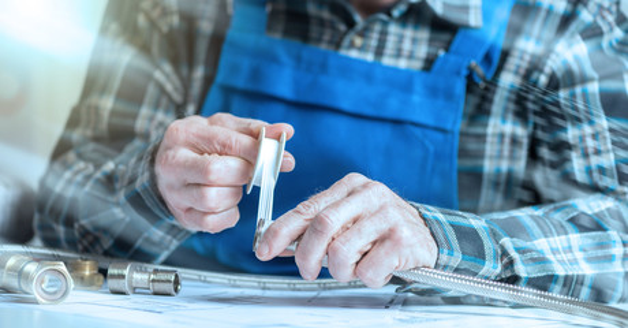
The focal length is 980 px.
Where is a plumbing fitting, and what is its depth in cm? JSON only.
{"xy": [141, 279], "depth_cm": 55.5}
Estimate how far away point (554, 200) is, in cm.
57.8
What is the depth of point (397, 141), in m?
0.57
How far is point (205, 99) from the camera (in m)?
0.72
